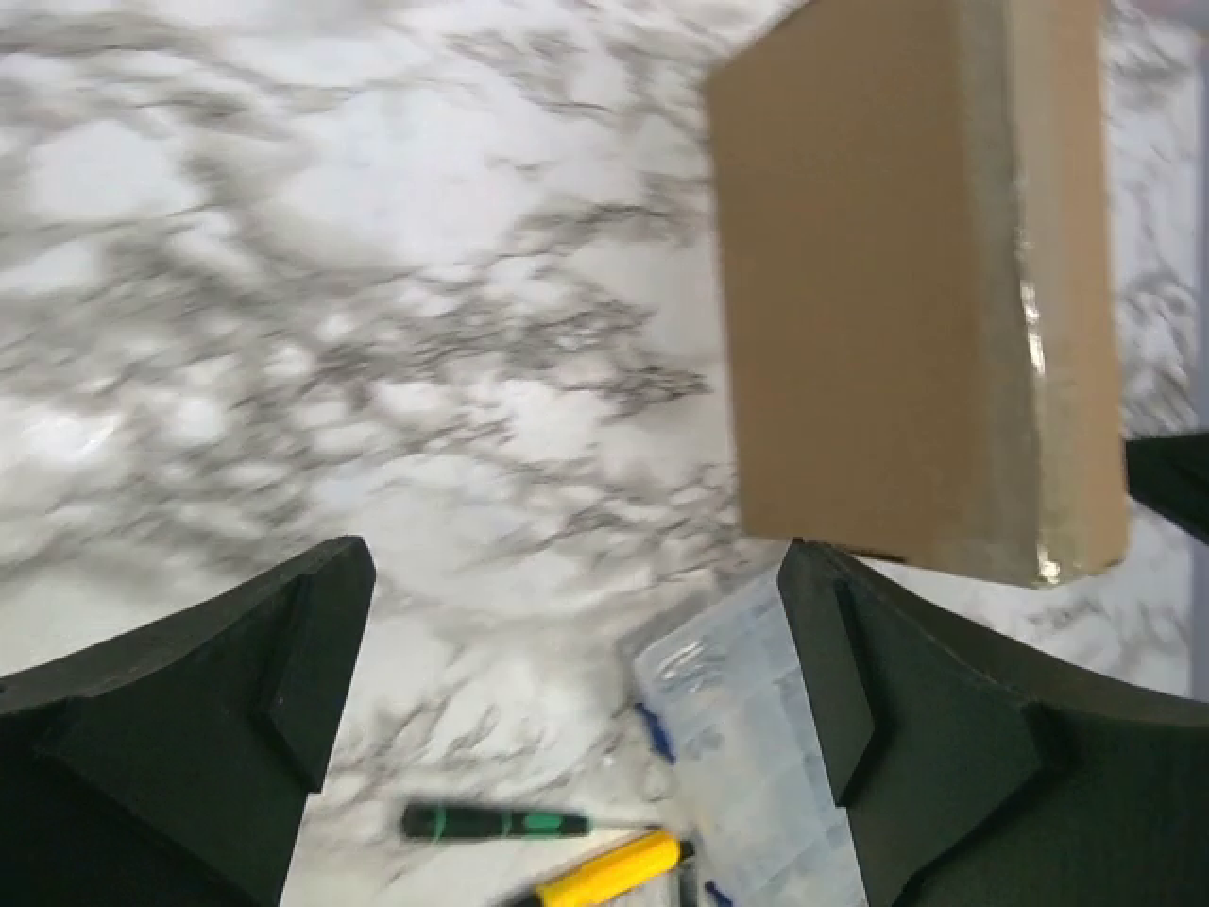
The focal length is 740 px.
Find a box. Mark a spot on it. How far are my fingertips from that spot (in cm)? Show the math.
Where the fingertips would meet: at (577, 556), depth ≈ 14.9 cm
Box: at (913, 225), depth ≈ 29.9 cm
Ahead = object depth − fingertip depth = 29.9 − 14.9 = 15.0 cm
Right of the fingertips ≈ 13.0 cm
Down from the fingertips ≈ -11.5 cm
Total distance = √(ahead² + right² + down²) = √(15.0² + 13.0² + (-11.5)²) = 22.9 cm
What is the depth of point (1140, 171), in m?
0.626
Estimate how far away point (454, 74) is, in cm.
34.8
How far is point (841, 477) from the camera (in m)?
0.355
